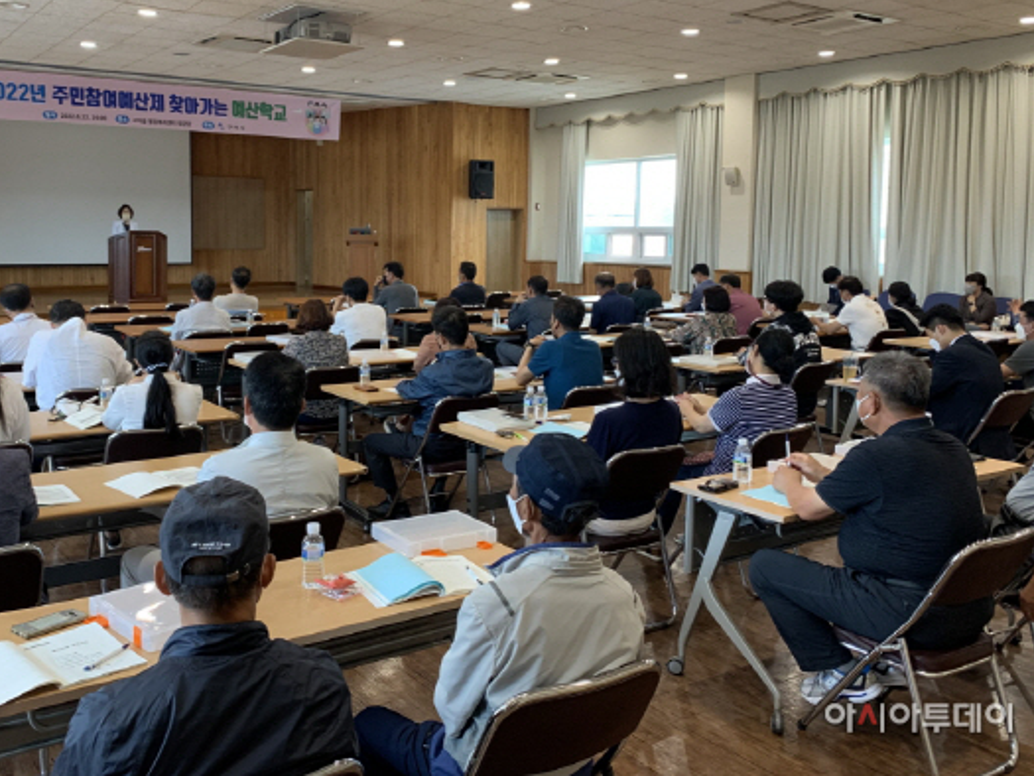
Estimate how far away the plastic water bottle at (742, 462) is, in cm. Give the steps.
Opposite edges: (743, 437), (740, 486)
Actual size: about 19.6 cm
Size in pixels = sqrt((743 - 740)^2 + (486 - 437)^2) = 49 px
Focal length: about 980 px
Depth = focal length * actual size / size in pixels = 980 * 19.6 / 49 = 392.0 cm
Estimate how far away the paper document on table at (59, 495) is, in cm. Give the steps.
Opposite edges: (36, 499), (78, 496)
Actual size: about 15.2 cm
Size in pixels = sqrt((78 - 36)^2 + (499 - 496)^2) = 42 px
Depth = focal length * actual size / size in pixels = 980 * 15.2 / 42 = 354.7 cm
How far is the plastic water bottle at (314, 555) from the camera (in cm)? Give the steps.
Opposite edges: (313, 521), (313, 588)
Actual size: about 19.0 cm
Size in pixels = 588 - 521 = 67 px
Depth = focal length * actual size / size in pixels = 980 * 19.0 / 67 = 277.9 cm
